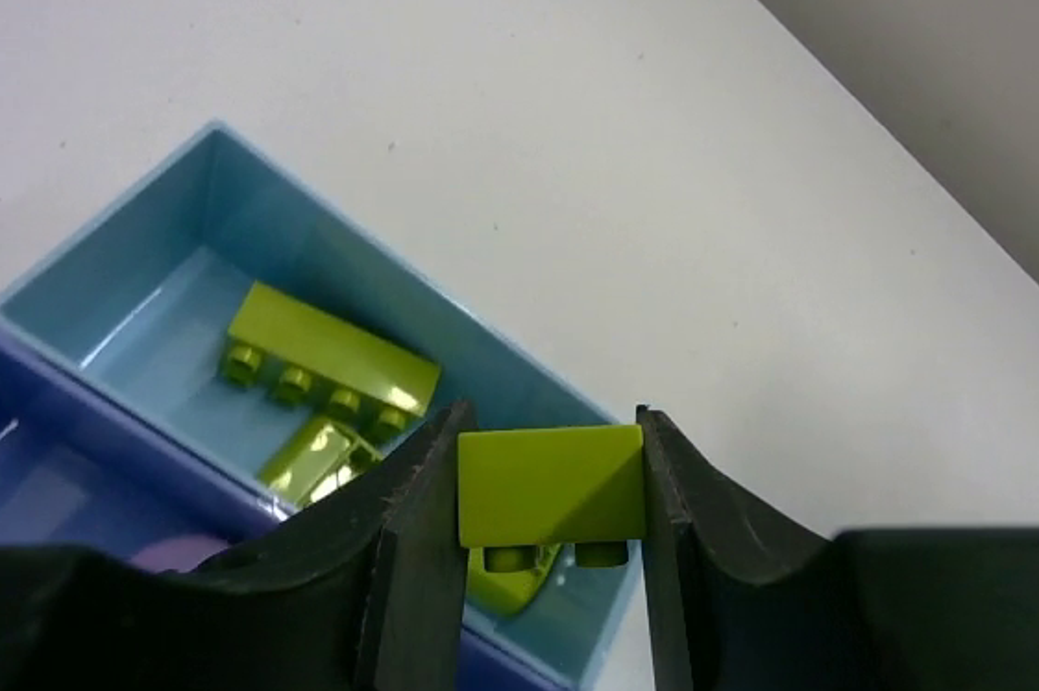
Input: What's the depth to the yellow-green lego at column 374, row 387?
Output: 22.5 cm
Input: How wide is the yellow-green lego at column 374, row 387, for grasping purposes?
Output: 2.8 cm
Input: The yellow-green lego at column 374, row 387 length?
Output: 6.1 cm
